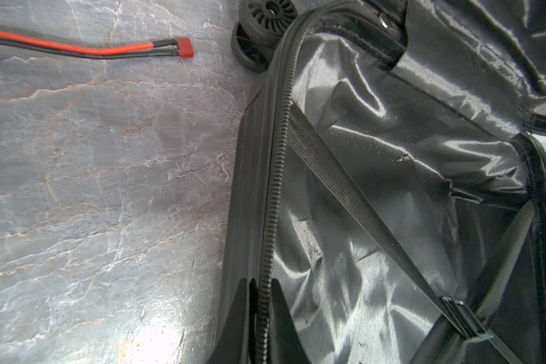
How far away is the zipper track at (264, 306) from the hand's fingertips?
2.6 cm
